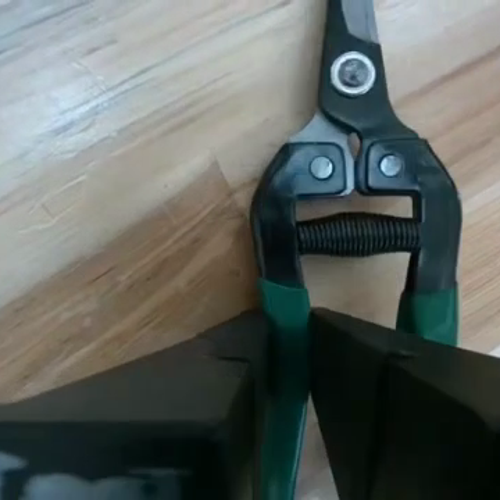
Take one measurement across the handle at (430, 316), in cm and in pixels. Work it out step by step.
Real span: about 1.3 cm
Edge pixels: (397, 316), (457, 316)
Apparent span = 457 - 397 = 60 px
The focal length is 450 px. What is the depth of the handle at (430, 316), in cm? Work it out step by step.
Distance = focal length * real span / apparent span = 450 * 1.3 / 60 = 9.8 cm
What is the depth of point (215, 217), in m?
0.10
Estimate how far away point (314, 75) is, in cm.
10.0
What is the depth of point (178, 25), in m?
0.09
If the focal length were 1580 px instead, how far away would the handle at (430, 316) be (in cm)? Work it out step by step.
Distance = focal length * real span / apparent span = 1580 * 1.3 / 60 = 34.2 cm
